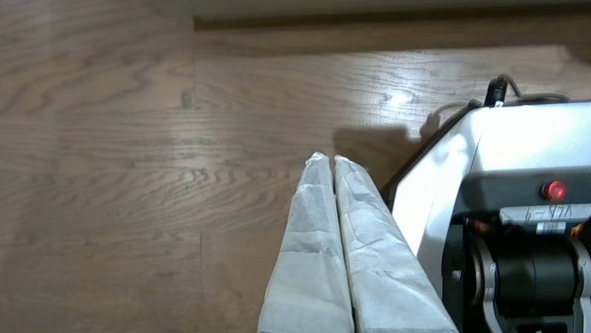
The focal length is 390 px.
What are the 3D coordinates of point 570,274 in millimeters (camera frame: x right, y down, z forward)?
(426, 167, 596)

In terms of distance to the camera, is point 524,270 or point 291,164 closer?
point 524,270

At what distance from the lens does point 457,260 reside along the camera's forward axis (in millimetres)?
601

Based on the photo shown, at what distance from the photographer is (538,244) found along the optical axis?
2.008ft

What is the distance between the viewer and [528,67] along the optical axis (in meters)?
0.808

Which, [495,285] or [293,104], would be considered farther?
[293,104]

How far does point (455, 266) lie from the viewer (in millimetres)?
601

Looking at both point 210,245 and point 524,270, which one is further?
point 210,245

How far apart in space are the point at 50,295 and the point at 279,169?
0.583m

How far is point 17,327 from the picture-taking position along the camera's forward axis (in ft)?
2.843

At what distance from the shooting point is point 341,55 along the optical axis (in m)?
0.825

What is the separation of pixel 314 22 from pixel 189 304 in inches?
25.63

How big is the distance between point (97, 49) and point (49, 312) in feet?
1.923

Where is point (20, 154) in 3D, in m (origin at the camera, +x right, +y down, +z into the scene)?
(-0.597, -0.025, 0.853)

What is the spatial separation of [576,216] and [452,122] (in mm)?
226

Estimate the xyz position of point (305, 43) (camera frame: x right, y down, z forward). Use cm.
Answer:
(1.9, -25.3, 82.9)

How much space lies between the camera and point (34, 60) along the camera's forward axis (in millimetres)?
853

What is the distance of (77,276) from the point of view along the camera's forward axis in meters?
0.848

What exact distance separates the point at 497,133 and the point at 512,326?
0.302 m

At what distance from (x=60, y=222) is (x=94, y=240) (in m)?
0.086

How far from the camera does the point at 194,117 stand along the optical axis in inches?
33.14
